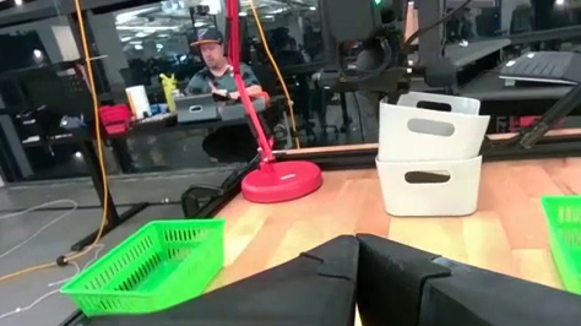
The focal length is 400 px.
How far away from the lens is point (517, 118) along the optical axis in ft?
2.940

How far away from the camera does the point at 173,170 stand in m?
3.365

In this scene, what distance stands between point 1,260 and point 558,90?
266.7 centimetres

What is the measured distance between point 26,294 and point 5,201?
177.0 centimetres

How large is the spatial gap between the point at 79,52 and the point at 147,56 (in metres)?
0.442

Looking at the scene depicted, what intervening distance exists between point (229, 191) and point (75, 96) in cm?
146.1

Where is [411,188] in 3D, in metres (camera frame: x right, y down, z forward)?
(0.163, 0.034, 0.524)

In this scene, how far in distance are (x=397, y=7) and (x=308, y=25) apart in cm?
248.8

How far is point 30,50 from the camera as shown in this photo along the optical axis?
3118 mm

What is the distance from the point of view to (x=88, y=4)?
104.74 inches

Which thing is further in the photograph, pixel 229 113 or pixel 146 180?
pixel 146 180

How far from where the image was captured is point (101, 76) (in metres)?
3.069

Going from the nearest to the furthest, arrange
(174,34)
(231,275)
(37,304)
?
1. (231,275)
2. (37,304)
3. (174,34)

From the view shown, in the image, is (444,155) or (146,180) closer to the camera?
(444,155)

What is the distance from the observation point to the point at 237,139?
2053 mm

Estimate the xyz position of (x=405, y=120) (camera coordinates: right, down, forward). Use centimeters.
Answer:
(14.7, -5.4, 50.3)

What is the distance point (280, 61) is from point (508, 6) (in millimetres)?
1547

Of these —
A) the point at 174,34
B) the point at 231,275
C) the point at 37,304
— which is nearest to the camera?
the point at 231,275

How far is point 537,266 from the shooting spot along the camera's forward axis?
0.393 metres

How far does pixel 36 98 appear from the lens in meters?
1.872

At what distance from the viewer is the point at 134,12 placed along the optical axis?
2.915 meters

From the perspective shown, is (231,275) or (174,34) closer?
(231,275)

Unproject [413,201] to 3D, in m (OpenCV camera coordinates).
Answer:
(0.169, 0.053, 0.531)
